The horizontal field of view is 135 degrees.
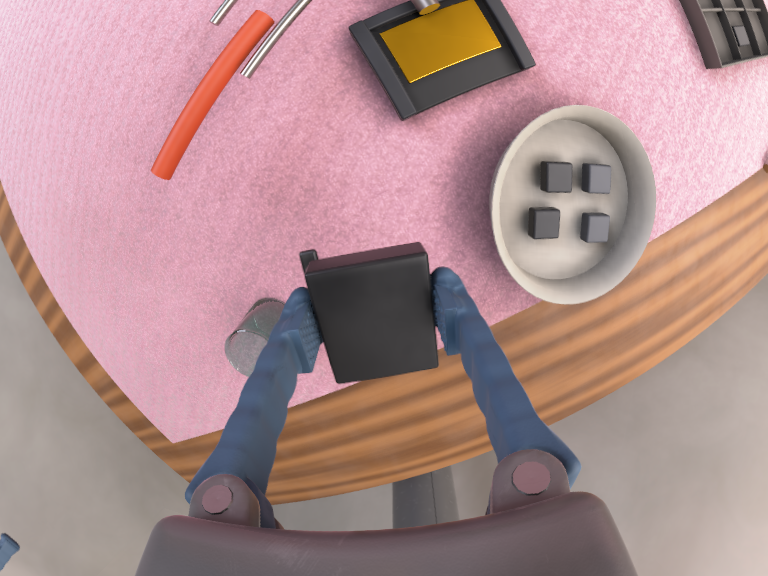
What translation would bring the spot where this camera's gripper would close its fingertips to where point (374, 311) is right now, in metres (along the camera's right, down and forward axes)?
(0.000, 0.002, -0.015)

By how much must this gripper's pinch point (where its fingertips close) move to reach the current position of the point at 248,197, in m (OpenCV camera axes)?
(-0.103, -0.082, 0.061)

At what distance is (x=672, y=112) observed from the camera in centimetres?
19.1

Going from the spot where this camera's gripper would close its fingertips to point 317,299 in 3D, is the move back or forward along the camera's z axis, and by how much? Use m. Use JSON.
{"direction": "back", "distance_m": 0.020}

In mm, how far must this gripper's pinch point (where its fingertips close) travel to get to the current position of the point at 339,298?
26

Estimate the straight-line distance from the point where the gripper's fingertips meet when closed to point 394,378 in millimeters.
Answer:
168

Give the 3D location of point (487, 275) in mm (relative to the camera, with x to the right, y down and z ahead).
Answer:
(87, -10, 264)

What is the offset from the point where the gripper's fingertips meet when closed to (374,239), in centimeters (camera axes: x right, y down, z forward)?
(-0.2, -4.7, 7.6)

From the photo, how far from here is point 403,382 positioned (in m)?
0.324

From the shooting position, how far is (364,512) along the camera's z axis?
3.554ft

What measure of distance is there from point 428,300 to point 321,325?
55mm

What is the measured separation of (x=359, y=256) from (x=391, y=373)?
68mm

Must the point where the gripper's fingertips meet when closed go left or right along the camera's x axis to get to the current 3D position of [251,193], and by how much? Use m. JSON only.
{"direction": "left", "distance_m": 0.100}

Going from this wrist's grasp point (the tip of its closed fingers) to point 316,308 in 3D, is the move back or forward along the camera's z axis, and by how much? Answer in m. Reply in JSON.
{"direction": "back", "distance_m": 0.018}

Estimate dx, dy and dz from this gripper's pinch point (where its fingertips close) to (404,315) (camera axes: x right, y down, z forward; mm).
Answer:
(15, 4, -13)

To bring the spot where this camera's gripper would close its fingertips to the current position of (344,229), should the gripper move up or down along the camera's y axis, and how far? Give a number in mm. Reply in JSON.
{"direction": "up", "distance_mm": 55}

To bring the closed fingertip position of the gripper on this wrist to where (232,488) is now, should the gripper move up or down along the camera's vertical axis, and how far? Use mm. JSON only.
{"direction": "down", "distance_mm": 42}

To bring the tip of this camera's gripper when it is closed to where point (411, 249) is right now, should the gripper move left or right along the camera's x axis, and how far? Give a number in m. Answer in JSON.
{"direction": "right", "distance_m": 0.018}

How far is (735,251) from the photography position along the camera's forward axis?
10.00 inches

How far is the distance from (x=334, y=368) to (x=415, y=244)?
0.262ft
